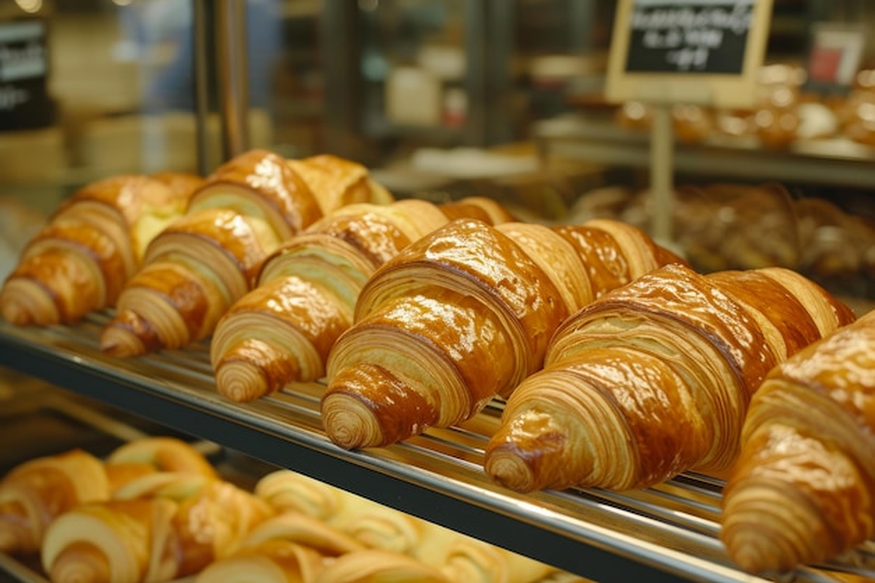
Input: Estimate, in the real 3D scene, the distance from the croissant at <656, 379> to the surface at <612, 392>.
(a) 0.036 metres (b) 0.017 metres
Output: b
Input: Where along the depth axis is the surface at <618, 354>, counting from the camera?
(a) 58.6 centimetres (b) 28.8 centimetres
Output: a
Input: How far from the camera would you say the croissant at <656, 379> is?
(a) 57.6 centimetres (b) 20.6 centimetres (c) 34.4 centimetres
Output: a
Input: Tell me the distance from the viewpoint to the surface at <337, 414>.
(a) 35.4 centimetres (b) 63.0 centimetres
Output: b
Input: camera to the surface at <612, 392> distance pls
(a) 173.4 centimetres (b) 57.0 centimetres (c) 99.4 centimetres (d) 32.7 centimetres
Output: b
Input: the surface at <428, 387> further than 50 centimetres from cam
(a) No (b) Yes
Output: b
